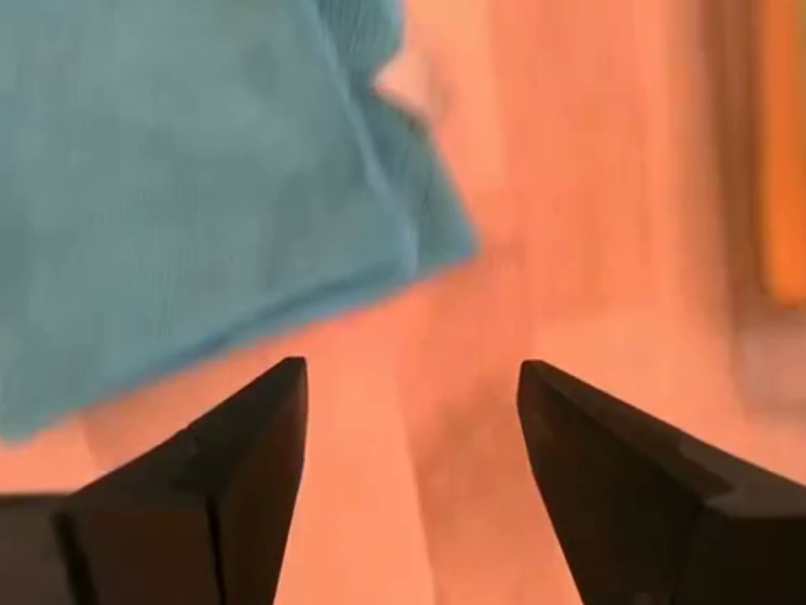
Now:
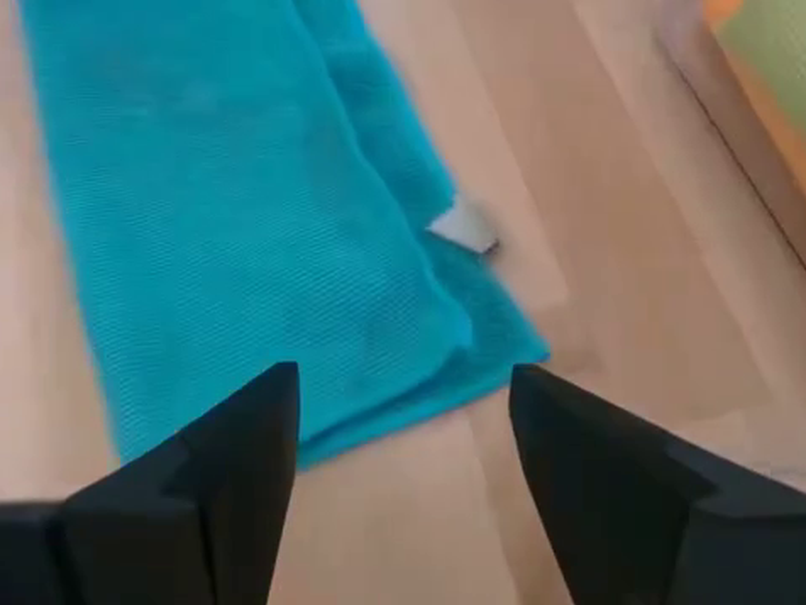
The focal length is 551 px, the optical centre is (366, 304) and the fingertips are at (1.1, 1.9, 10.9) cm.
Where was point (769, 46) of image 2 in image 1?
out of view
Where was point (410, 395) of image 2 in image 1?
[326, 295]
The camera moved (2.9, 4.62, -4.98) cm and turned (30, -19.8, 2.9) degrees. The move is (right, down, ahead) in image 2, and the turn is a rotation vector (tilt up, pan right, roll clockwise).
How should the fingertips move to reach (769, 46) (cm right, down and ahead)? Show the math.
Same point in image 1: out of view, so can't triangulate
Depth by eye ~ 17.4 cm
Right of the camera ~ 12.9 cm
Down from the camera ~ -8.3 cm
From the fingertips = (right, down, depth) - fingertips = (12.9, -8.3, 17.4) - (1.1, 1.9, 10.9) = (11.8, -10.2, 6.5) cm
Between the fingers? no
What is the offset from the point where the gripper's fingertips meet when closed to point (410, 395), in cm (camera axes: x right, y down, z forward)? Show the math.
Same point in image 1: (326, 295)
Lens distortion: small
Corrected for the turn = (326, 295) rotated by (-30, 19.8, -2.9) degrees = (542, 617)
Shift in y = 617 - 395 = 222 px
Pixels from centre = 617 - 304 = 313 px
Depth = (focal length * move down - pixels from centre * move ahead) / shift = (551 * 4.62 - 313 * (-4.98)) / 222 = (2545.62 - (-1558.74)) / 222 = 4104.36 / 222 = 18.5 cm
Right of the camera = (x - centre x) * depth / focal length = (410 - 366) * 18.5 / 551 = 1.5 cm
Down from the camera = (y - centre y) * depth / focal length = (395 - 304) * 18.5 / 551 = 3.1 cm
From the fingertips = (right, down, depth) - fingertips = (1.5, 3.1, 18.5) - (1.1, 1.9, 10.9) = (0.4, 1.2, 7.6) cm
Between the fingers? no
